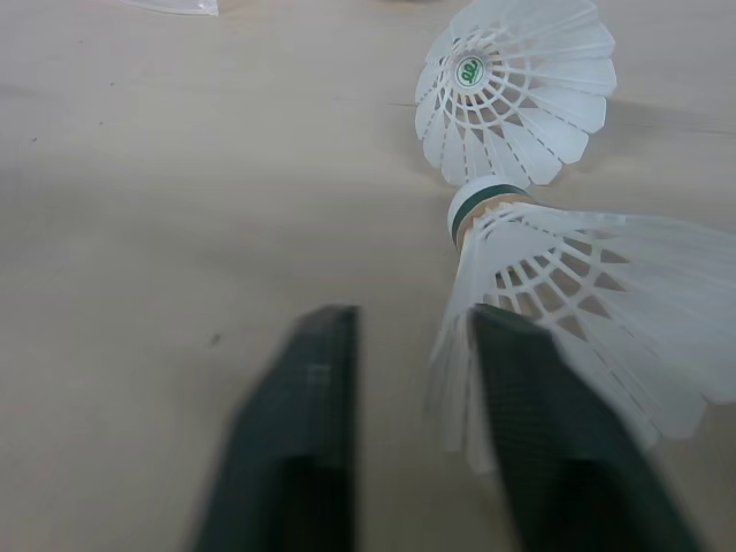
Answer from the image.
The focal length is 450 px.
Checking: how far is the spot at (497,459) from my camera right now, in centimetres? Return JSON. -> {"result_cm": 7.3}
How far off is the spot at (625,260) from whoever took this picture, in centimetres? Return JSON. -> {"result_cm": 12.3}
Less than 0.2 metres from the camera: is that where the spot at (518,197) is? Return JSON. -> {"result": true}
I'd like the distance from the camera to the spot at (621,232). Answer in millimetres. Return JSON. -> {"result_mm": 128}
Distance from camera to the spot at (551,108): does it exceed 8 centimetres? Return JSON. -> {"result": true}
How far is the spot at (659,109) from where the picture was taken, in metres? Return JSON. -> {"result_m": 0.177}
